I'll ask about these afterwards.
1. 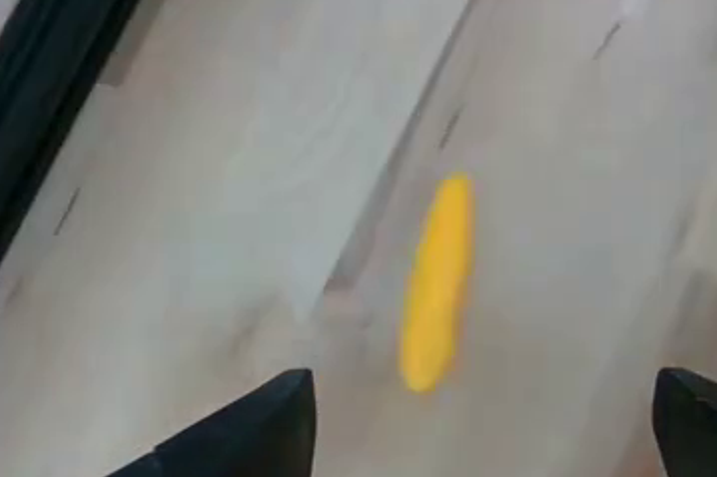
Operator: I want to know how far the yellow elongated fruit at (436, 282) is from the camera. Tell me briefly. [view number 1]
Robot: Approximately 0.190m.
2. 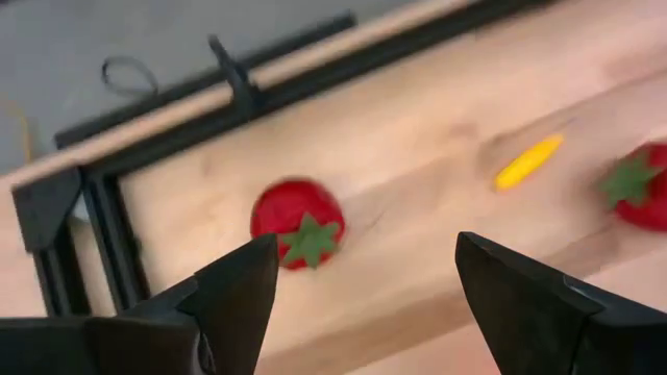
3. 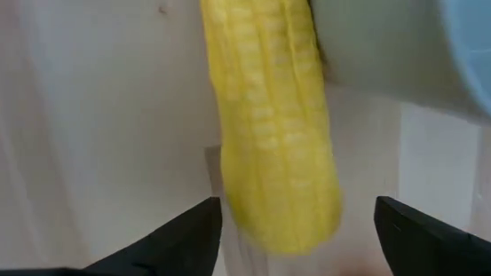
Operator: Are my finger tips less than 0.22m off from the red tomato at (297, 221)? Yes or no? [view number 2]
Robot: Yes.
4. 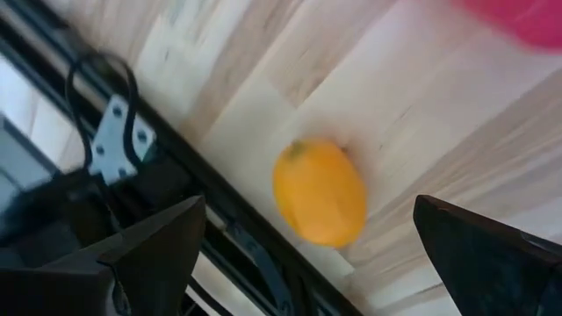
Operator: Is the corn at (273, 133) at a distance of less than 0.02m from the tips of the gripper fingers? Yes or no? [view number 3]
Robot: No.
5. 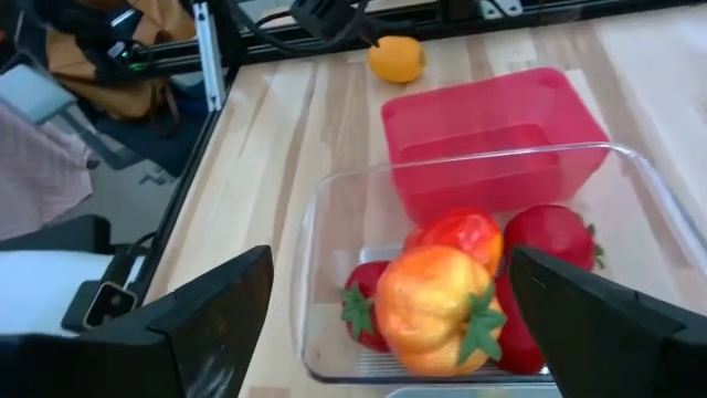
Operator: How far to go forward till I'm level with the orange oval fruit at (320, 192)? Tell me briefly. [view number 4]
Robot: The orange oval fruit at (320, 192) is 0.063m ahead.
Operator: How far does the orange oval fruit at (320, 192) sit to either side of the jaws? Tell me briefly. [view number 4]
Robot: Around 0.012m to the right.
